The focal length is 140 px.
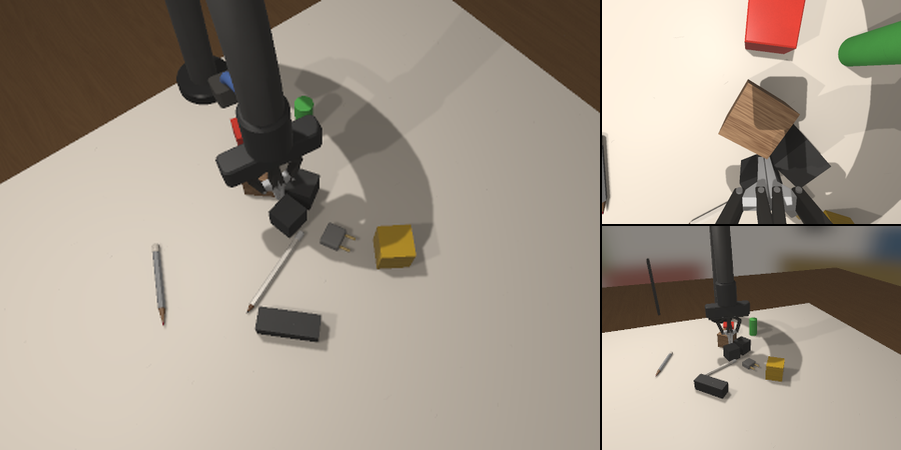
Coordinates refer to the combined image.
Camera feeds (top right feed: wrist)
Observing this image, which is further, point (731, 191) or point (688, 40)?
point (731, 191)

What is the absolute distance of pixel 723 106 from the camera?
15.3 cm

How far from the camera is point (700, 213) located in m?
0.196

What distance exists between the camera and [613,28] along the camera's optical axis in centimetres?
12.9

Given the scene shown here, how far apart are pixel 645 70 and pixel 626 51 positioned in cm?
2.3

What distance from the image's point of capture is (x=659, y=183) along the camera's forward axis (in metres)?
0.180

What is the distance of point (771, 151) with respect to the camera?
0.117 meters

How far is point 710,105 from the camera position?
152mm

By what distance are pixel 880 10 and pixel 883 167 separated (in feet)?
0.606

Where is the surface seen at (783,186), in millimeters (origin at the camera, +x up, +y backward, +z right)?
(-55, -102, 24)

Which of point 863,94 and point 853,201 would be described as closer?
point 863,94

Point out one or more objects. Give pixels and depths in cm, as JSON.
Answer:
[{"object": "cube", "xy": [758, 120], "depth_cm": 10.9}, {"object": "cylinder", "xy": [873, 47], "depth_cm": 10.2}, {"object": "block", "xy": [798, 159], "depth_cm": 12.9}]

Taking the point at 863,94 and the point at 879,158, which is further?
the point at 879,158

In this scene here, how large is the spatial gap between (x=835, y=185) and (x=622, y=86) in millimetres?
281

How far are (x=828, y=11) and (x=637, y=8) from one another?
0.174 meters

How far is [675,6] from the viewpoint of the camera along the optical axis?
0.412 ft

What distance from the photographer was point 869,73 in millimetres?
148

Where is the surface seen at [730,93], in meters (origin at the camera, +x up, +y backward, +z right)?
(0.020, -0.149, -0.022)
